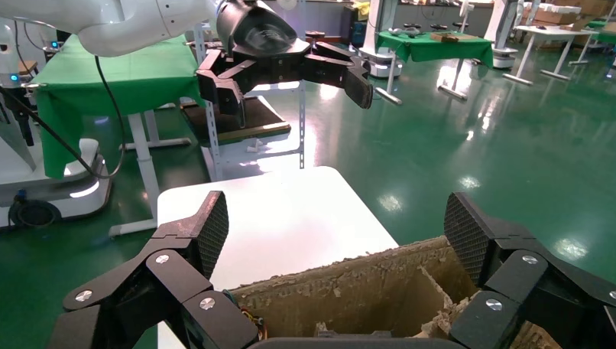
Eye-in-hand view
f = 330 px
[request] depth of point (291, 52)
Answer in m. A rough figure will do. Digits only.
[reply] 0.3
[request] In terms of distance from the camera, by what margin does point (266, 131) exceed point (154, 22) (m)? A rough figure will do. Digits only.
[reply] 1.4
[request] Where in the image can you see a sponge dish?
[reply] Can't see any sponge dish.
